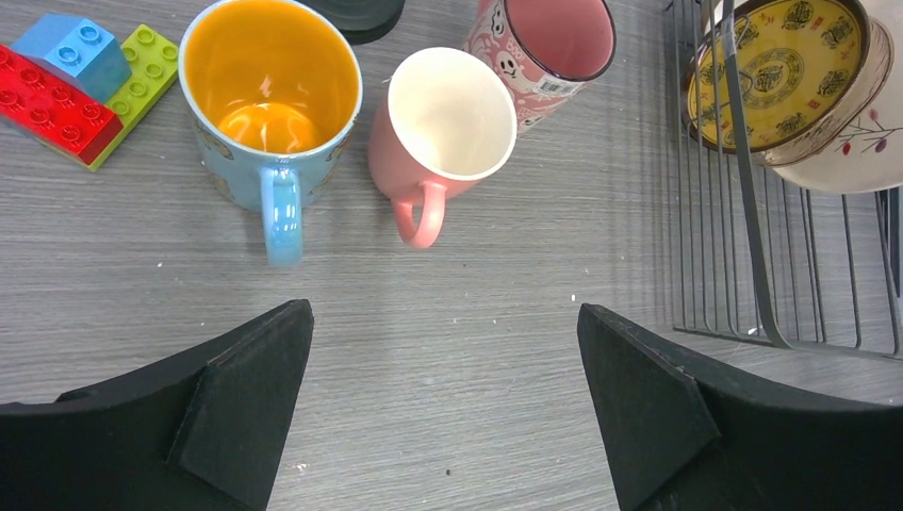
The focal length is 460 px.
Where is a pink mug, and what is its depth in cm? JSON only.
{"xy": [442, 118], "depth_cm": 32.7}
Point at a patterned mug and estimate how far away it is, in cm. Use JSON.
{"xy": [543, 43], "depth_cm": 32.7}
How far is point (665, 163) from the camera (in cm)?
47.4
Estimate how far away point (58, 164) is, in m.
0.28
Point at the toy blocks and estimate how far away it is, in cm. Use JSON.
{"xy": [75, 80], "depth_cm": 24.2}
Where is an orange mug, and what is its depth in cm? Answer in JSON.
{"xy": [272, 106], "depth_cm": 31.7}
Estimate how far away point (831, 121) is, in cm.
37.4
